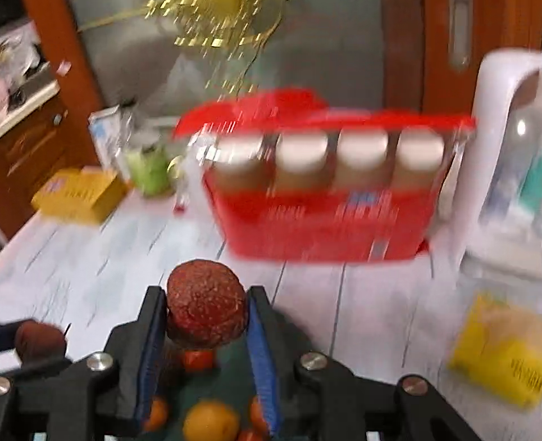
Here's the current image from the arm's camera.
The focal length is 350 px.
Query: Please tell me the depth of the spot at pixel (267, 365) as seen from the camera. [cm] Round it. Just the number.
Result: 8
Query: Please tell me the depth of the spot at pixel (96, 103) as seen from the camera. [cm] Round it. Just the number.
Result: 60
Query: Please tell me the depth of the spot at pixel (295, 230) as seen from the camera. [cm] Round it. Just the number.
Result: 41
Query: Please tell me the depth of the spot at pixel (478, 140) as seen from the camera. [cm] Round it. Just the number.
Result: 33
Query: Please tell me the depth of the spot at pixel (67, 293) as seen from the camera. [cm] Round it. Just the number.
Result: 46
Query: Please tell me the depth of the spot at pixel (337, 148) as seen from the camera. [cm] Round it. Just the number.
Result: 35
